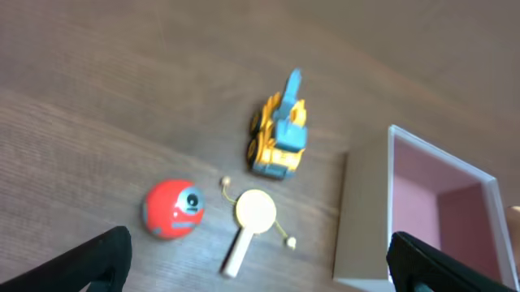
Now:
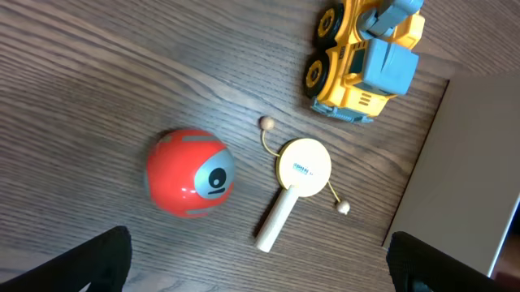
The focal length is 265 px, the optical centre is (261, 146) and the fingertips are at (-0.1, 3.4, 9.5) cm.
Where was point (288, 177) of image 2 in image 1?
[244, 217]
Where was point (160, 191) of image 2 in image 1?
[154, 215]
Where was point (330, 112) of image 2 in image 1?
[265, 168]
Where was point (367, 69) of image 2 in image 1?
[277, 134]
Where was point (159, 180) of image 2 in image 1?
[154, 207]
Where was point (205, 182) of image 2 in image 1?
[185, 201]
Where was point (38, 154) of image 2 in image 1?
[68, 206]
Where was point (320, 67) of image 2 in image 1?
[254, 143]
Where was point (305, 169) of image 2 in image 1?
[256, 211]
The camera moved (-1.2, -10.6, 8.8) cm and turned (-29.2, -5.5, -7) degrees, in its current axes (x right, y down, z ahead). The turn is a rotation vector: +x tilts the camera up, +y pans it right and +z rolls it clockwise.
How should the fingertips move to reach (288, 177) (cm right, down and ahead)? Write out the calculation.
In image 1: (244, 217)
Lens distortion: small
With the camera's turn undone = (244, 217) rotated by (29.2, 5.5, 7) degrees = (270, 78)
Shift in y = 78 − 177 = -99 px
Pixels from centre = 78 − 146 = -68 px
Depth = (focal length × move down − pixels from centre × move ahead) / shift = (265 × (-10.6) − (-68) × 8.8) / (-99) = (-2809 − (-598.4)) / (-99) = -2210.6 / (-99) = 22.3 cm
Right of the camera = (x − centre x) × depth / focal length = (288 − 261) × 22.3 / 265 = 2.3 cm
Down from the camera = (y − centre y) × depth / focal length = (177 − 146) × 22.3 / 265 = 2.6 cm
Offset = (right, down, depth) − fingertips = (2.3, 2.6, 22.3) − (-0.1, 3.4, 9.5) = (2.4, -0.8, 12.8) cm
Would closing now pinch that exact spot? no
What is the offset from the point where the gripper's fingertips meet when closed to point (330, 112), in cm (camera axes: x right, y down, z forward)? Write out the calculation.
In image 1: (265, 168)
Lens distortion: small
With the camera's turn undone = (265, 168) rotated by (29.2, 5.5, 7) degrees = (299, 28)
Shift in y = 28 − 112 = -84 px
Pixels from centre = 28 − 146 = -118 px
Depth = (focal length × move down − pixels from centre × move ahead) / shift = (265 × (-10.6) − (-118) × 8.8) / (-84) = (-2809 − (-1038.4)) / (-84) = -1770.6 / (-84) = 21.1 cm
Right of the camera = (x − centre x) × depth / focal length = (330 − 261) × 21.1 / 265 = 5.5 cm
Down from the camera = (y − centre y) × depth / focal length = (112 − 146) × 21.1 / 265 = -2.7 cm
Offset = (right, down, depth) − fingertips = (5.5, -2.7, 21.1) − (-0.1, 3.4, 9.5) = (5.6, -6.1, 11.6) cm
Would closing now pinch that exact spot? no
